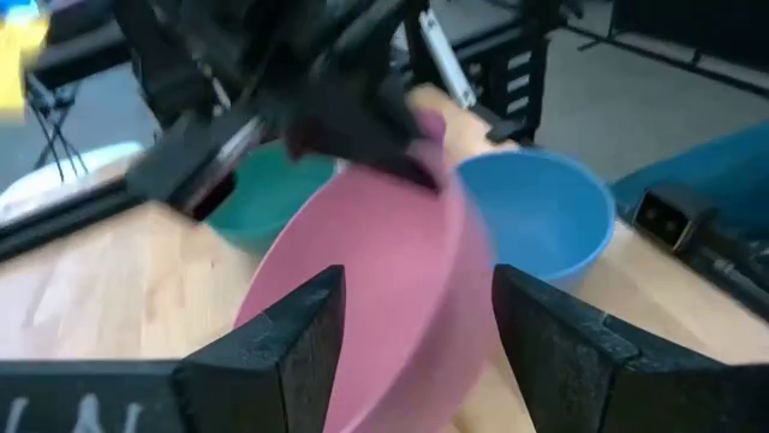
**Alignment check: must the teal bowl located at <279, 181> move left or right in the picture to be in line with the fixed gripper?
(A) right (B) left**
A

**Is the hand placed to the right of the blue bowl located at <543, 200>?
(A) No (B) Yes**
A

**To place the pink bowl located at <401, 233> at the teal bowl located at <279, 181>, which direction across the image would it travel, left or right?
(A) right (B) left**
B

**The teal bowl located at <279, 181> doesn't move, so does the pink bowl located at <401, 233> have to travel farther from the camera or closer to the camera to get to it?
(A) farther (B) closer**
A

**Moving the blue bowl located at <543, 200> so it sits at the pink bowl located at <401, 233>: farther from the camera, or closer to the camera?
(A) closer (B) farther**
A

